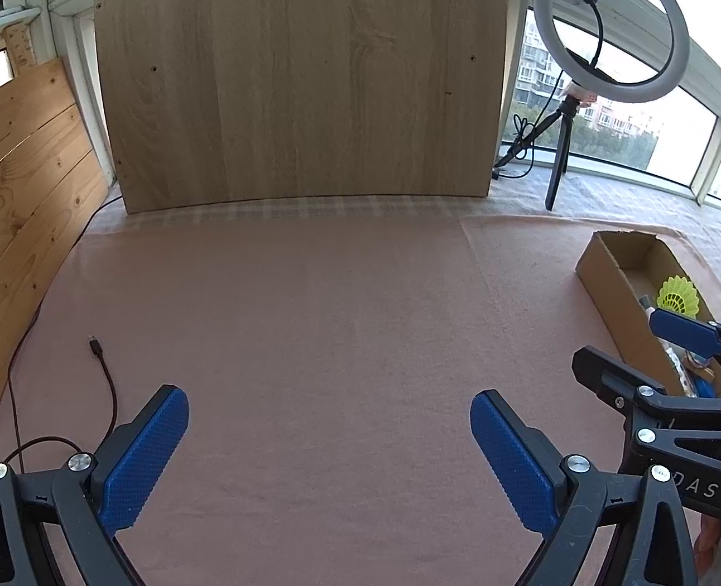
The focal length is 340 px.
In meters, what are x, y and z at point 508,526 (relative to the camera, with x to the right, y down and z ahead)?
(0.118, 0.178, 0.202)

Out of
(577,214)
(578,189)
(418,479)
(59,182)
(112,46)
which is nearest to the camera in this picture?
(418,479)

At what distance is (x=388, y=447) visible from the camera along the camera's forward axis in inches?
9.71

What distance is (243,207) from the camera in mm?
440

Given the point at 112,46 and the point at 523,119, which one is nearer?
the point at 112,46

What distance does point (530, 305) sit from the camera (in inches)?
13.74

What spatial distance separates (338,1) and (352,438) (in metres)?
0.462

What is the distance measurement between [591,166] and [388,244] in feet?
1.929

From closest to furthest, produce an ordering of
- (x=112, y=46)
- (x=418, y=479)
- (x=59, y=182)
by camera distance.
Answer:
(x=418, y=479)
(x=112, y=46)
(x=59, y=182)

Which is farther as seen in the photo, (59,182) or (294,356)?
(59,182)

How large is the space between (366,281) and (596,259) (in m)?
0.284

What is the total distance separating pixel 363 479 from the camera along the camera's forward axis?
22.9cm

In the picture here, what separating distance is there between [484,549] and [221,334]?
0.966 feet

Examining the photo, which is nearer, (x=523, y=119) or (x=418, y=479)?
(x=418, y=479)

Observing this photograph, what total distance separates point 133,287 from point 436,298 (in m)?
0.338

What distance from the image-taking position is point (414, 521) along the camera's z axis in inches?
8.18

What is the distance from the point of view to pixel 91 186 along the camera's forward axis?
1.364 ft

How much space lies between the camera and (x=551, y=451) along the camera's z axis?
0.073 metres

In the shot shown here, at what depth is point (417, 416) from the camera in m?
0.265

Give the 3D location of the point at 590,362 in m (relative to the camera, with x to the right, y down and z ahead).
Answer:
(0.109, 0.033, 0.133)

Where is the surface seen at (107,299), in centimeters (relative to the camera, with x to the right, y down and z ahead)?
(-29.0, 0.9, 31.8)

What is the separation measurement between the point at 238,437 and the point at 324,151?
0.354 meters

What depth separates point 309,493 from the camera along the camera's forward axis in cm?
21.8
